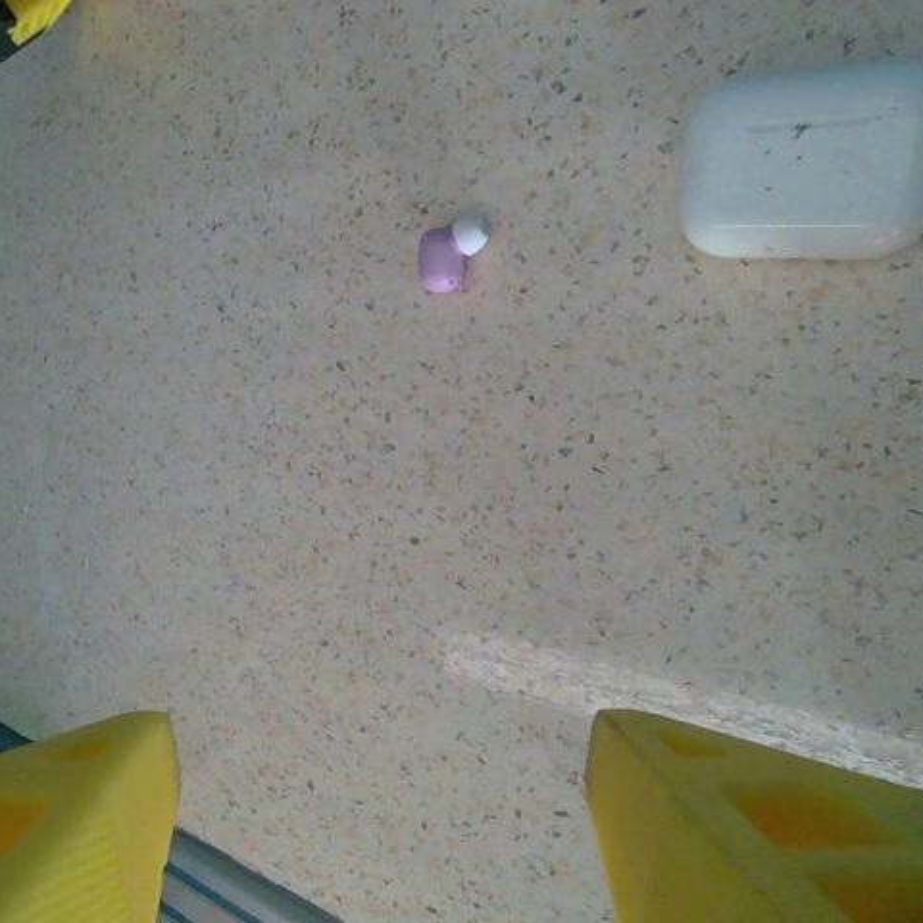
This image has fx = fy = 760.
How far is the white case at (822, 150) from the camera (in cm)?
17.6
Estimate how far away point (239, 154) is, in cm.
31.4
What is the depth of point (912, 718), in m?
0.198
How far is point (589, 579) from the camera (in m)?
0.248
